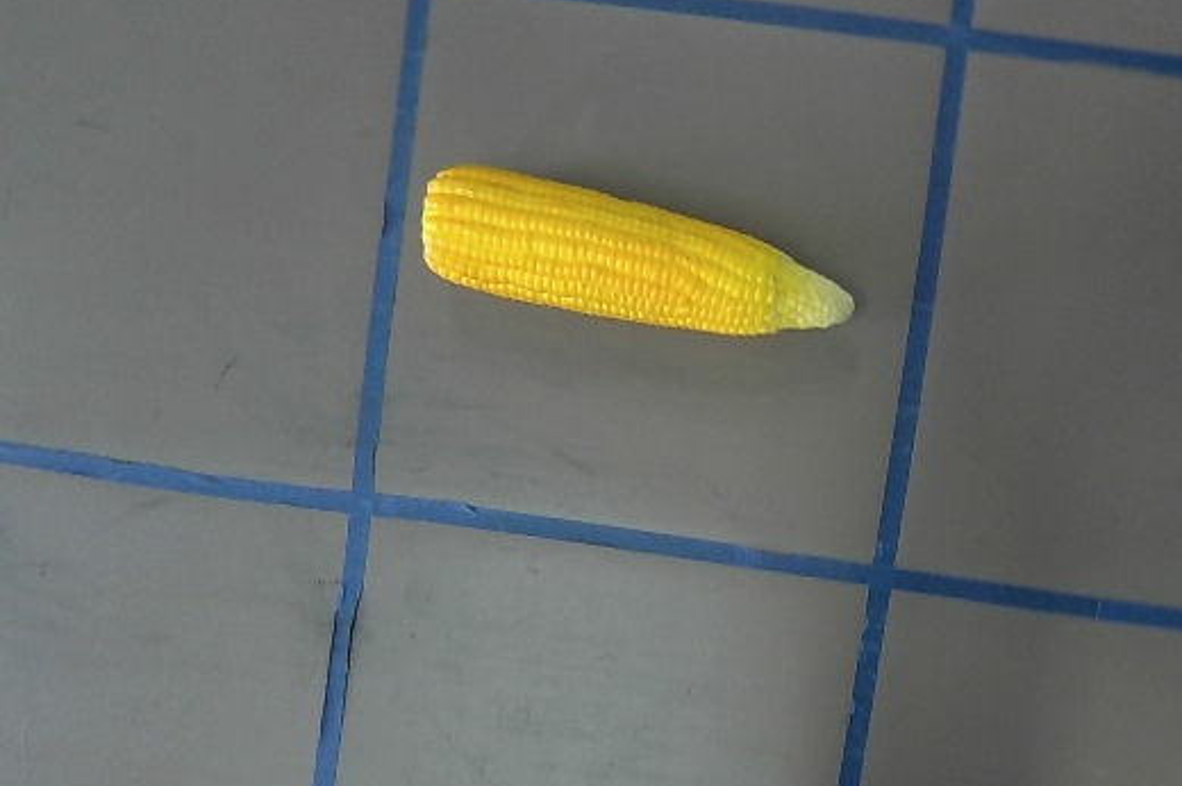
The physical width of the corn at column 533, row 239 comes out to 4.8 cm.
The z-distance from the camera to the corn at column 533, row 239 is 43.1 cm.
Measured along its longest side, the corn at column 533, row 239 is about 18.3 cm.
